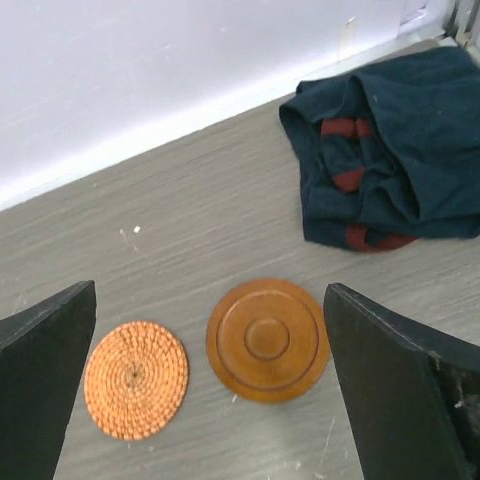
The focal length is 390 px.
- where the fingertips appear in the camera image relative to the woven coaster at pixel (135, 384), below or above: Above
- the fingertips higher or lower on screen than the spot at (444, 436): Higher
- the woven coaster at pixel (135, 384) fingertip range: 25.4 cm
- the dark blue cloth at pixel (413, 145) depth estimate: 31.8 cm
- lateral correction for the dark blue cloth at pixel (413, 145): Right
